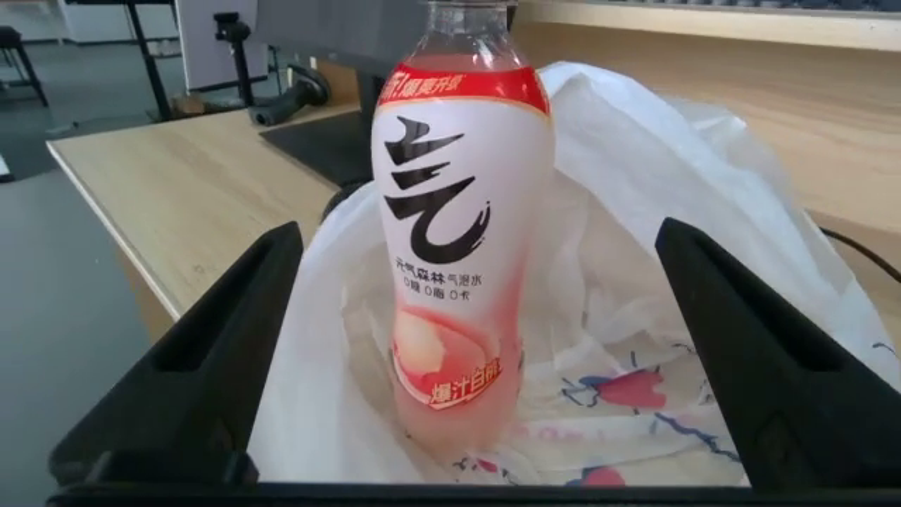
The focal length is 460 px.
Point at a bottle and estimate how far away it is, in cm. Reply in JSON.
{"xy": [461, 124], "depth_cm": 12.8}
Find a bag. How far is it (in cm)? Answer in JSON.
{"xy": [621, 424], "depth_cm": 22.6}
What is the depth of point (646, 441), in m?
0.218
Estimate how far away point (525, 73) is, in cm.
13.7
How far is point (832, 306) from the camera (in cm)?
18.6
